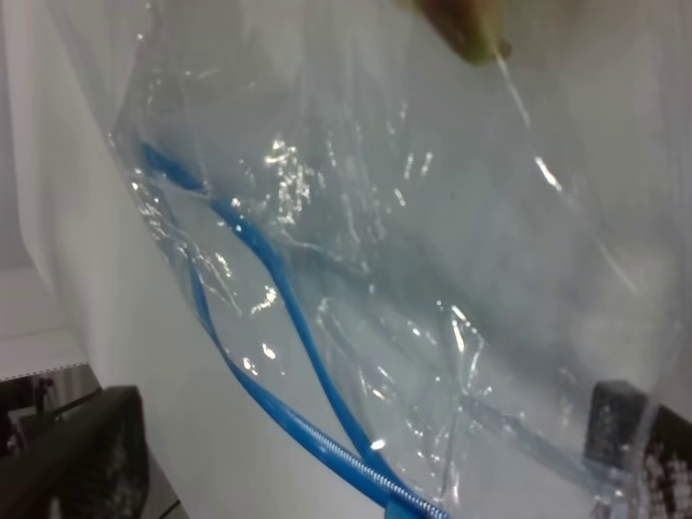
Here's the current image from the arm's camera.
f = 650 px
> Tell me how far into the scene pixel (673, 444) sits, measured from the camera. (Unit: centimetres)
9.1
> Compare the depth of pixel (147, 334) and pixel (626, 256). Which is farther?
pixel (147, 334)
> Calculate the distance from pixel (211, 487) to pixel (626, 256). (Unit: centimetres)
28.0
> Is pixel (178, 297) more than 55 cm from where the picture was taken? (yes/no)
No
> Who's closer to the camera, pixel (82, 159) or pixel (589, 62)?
pixel (589, 62)
